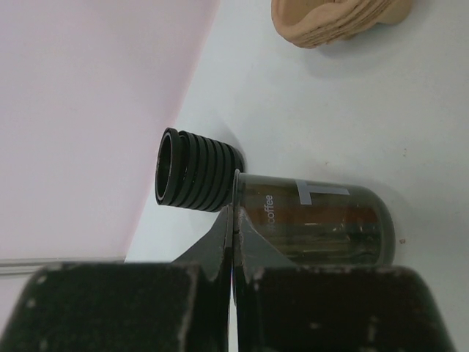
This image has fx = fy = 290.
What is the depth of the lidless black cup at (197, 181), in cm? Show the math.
Actual span ≈ 8.4 cm
Opposite edges: (193, 208), (204, 137)
Apparent span = √((204 − 193)² + (208 − 137)²) = 72 px
Depth = focal length × actual span / apparent span = 290 × 8.4 / 72 = 33.8 cm
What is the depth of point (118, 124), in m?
0.557
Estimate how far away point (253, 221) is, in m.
0.156
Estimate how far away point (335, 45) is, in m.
0.257
